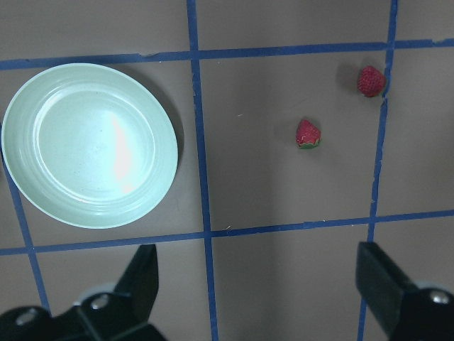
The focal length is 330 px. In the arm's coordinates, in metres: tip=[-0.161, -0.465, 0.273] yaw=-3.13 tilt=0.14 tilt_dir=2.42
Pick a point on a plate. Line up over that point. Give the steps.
Plate: at (89, 141)
Going straight down, the gripper lands at: (222, 135)
Offset right in the picture ≈ -0.164 m
Offset up in the picture ≈ 0.000 m
Picture right, in the arm's axes = (cos(yaw), sin(yaw)) = (cos(-3.13), sin(-3.13)) = (-1.000, -0.012)
Picture up, in the arm's axes = (-sin(yaw), cos(yaw)) = (0.012, -1.000)
Move = offset right × picture right + offset up × picture up = -0.164 × (-1.000, -0.012) + 0.000 × (0.012, -1.000) = (0.164, 0.002) m
Target = tip + move = (-0.161, -0.465) + (0.164, 0.002) = (0.003, -0.463) m
Length of the move = √(0.164² + 0.002²) = 0.164 m
Lined up to begin with (within 0.02 m)? 0.164 ≥ 0.02, so no
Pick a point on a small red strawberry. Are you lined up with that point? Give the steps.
Small red strawberry: at (371, 81)
Going straight down, the gripper lands at: (222, 135)
Offset right in the picture ≈ 0.176 m
Offset up in the picture ≈ 0.065 m
Picture right, in the arm's axes = (cos(yaw), sin(yaw)) = (cos(-3.13), sin(-3.13)) = (-1.000, -0.012)
Picture up, in the arm's axes = (-sin(yaw), cos(yaw)) = (0.012, -1.000)
Move = offset right × picture right + offset up × picture up = 0.176 × (-1.000, -0.012) + 0.065 × (0.012, -1.000) = (-0.175, -0.067) m
Target = tip + move = (-0.161, -0.465) + (-0.175, -0.067) = (-0.336, -0.532) m
Length of the move = √((-0.175)² + (-0.067)²) = 0.187 m
Lined up (within 0.02 m)? 0.187 ≥ 0.02, so no
